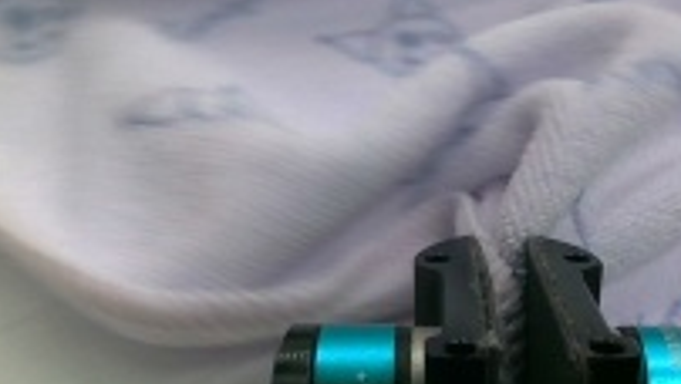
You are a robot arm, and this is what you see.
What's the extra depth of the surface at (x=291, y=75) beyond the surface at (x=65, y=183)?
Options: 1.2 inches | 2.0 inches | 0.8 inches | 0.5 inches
1.2 inches
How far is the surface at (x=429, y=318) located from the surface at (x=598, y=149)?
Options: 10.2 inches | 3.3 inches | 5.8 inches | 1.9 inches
1.9 inches
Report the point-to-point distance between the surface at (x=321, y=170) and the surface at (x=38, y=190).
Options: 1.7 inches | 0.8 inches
1.7 inches
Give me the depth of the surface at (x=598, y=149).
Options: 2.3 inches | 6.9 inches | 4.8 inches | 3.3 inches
4.8 inches
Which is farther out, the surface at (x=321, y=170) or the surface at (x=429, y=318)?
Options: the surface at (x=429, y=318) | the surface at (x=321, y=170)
the surface at (x=321, y=170)
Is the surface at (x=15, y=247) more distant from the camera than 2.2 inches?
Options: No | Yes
Yes
